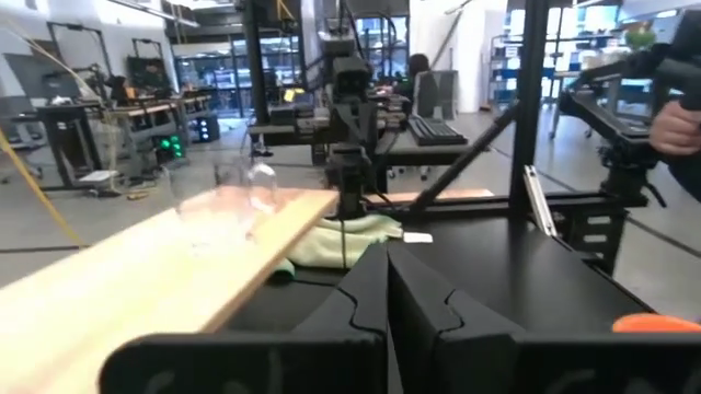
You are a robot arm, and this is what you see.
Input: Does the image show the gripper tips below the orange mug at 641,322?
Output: No.
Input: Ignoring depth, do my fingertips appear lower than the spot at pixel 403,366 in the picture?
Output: No.
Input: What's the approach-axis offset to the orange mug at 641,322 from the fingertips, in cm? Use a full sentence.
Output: Ignoring sideways offset, the orange mug at 641,322 is ahead of the fingertips along the gripper's pointing direction by 14.5 cm.
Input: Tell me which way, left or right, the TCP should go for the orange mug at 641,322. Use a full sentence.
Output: Relative to the end effector, the orange mug at 641,322 falls on the right.
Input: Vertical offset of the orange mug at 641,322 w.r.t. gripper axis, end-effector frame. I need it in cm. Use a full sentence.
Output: Looking through the wrist camera, the vertical separation between the gripper's forward line and the orange mug at 641,322 is 14.0 cm down.
